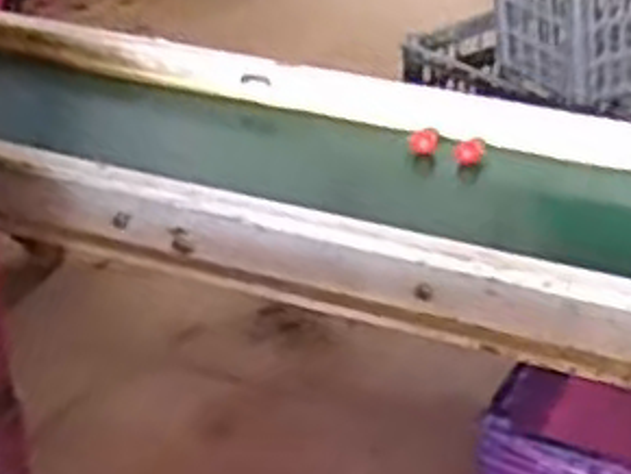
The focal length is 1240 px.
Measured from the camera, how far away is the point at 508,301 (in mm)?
1252

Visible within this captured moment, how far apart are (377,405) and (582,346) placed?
460 millimetres

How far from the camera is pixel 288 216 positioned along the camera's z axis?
133.5cm

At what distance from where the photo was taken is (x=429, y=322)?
1352 mm

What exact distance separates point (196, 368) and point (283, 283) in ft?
0.992

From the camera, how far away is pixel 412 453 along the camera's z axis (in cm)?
158.7

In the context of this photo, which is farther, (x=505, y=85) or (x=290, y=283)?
(x=505, y=85)

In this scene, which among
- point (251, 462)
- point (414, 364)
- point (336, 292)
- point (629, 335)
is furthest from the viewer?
point (414, 364)

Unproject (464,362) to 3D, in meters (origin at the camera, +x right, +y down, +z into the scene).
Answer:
(0.210, 0.176, 1.743)

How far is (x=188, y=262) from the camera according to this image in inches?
57.23

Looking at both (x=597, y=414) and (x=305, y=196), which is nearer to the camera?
(x=597, y=414)

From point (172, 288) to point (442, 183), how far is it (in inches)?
23.73

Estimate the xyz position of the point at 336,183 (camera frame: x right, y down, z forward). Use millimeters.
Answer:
(29, -74, 1722)

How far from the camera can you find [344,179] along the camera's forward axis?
1704mm

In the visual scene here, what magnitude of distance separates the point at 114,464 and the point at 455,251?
21.46 inches

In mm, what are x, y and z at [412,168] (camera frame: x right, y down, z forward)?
(123, -87, 1576)

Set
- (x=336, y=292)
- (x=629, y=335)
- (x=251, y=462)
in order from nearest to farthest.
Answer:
(x=629, y=335)
(x=336, y=292)
(x=251, y=462)

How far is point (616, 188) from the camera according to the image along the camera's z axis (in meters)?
1.474

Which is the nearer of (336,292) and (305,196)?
(336,292)

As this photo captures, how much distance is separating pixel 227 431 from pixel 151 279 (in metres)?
0.462

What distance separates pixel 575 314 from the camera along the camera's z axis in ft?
4.049

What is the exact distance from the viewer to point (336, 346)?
1.799m

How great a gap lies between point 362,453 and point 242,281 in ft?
0.949
